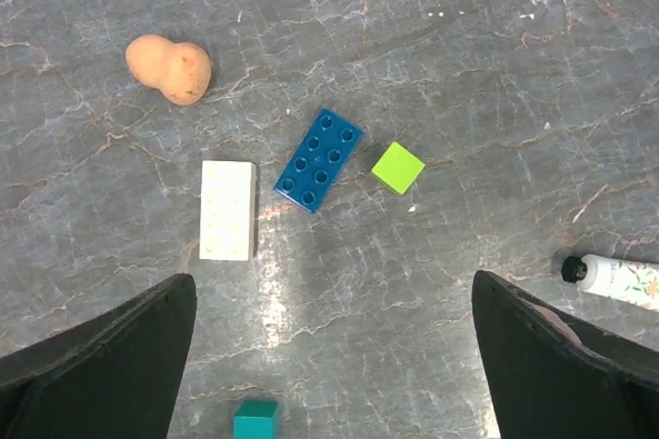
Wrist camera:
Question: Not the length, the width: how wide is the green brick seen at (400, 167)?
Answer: 2.5 cm.

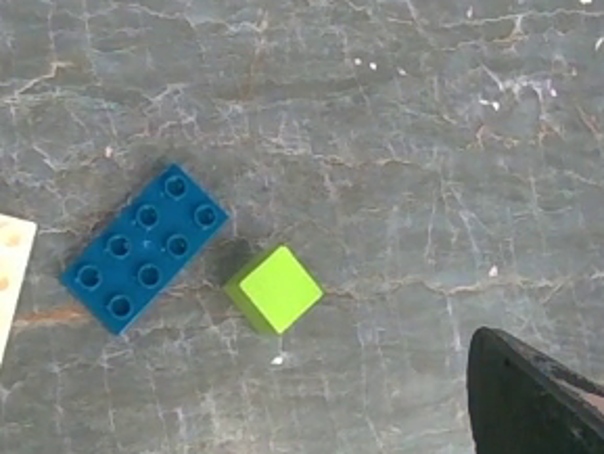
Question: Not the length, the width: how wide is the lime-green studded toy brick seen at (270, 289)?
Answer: 2.8 cm.

